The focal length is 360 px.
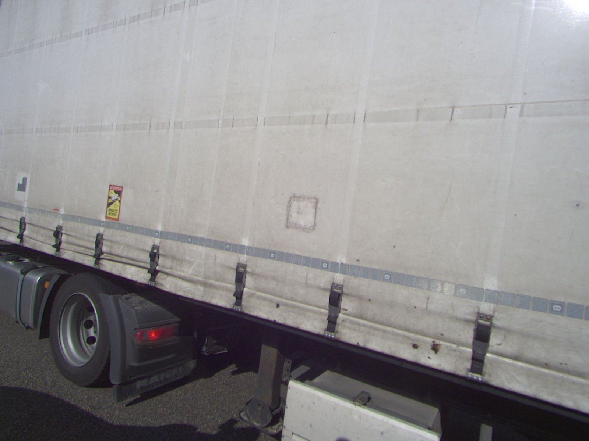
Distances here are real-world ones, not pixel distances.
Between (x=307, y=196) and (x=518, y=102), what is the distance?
1.02 metres

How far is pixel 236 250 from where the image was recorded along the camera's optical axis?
2.09 metres

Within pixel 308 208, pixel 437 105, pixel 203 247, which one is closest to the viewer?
pixel 437 105

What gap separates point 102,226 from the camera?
2.84 meters

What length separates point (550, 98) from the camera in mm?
1340

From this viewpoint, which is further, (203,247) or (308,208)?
(203,247)

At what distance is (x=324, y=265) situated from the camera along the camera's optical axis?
2045 millimetres

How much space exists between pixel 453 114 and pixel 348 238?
28.3 inches

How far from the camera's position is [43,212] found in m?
3.35

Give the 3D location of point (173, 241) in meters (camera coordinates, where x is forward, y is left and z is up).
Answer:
(2.42, 0.81, -0.14)

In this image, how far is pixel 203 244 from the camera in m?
2.21

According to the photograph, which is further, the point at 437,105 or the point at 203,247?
the point at 203,247

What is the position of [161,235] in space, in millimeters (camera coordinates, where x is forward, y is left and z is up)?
(2796, 1030, -116)

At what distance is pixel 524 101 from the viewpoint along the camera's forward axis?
53.8 inches

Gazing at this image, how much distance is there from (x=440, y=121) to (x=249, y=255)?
1175mm

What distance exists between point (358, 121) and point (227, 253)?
3.47 ft

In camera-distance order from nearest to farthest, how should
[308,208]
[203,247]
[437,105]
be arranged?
[437,105]
[308,208]
[203,247]

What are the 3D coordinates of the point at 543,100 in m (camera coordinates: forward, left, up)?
(1.35, -0.90, 0.42)

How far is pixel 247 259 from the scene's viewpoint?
2.21 meters

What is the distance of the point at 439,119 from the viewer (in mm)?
1663

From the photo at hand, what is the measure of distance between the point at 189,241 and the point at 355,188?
1.12 meters

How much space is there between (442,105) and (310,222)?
82 cm
